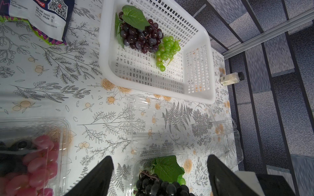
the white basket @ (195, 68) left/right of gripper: Right.
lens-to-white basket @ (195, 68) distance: 418 millimeters.
